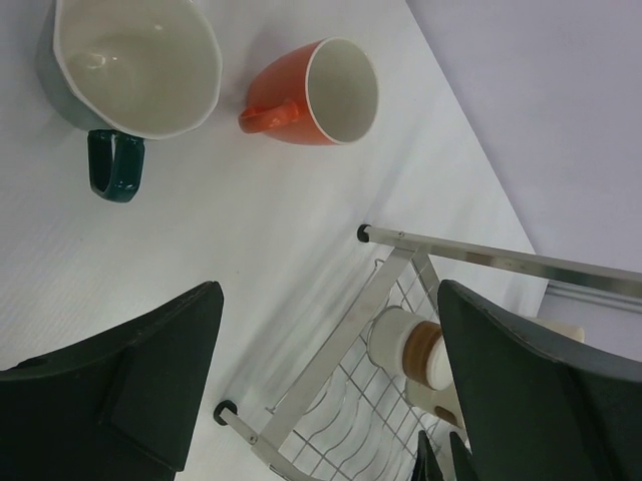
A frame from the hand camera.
The orange cup @ [321, 92] and the teal cup @ [130, 60] sit about 16cm from each other.
The camera sees the orange cup @ [321, 92] at a depth of 36cm.
The camera is separated from the teal cup @ [130, 60] by 28cm.
The estimated depth of the point at [357, 27] from the camera is 44cm.
The point at [168, 247] has a depth from the camera of 33cm.
